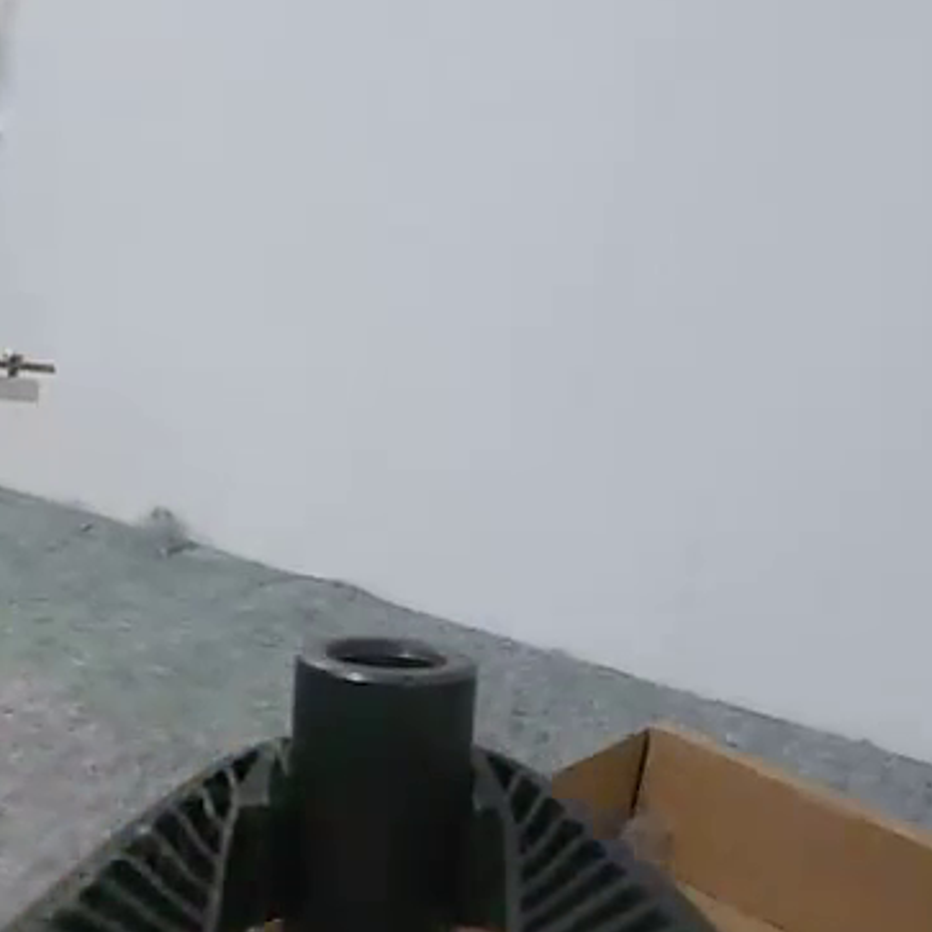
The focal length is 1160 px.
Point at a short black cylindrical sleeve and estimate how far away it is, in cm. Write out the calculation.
Pixel: (373, 815)
Opposite edges: (283, 830), (471, 830)
Apparent span = 471 − 283 = 188 px
Physical span ≈ 1.9 cm
Depth = focal length × physical span ÷ apparent span = 1160 × 1.9 ÷ 188 = 11.7 cm
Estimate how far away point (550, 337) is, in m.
0.483
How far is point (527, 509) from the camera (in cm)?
50.5
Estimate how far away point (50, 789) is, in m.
0.359
